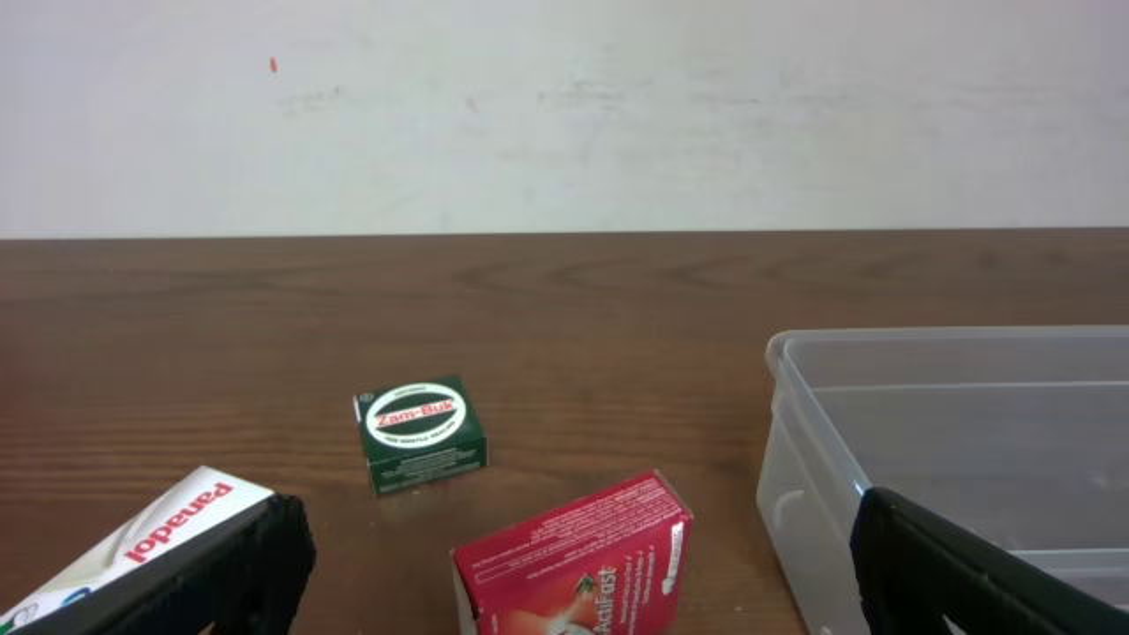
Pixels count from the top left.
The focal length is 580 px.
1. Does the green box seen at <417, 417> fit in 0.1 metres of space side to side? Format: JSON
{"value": true}
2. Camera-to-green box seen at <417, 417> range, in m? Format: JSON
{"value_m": 0.324}
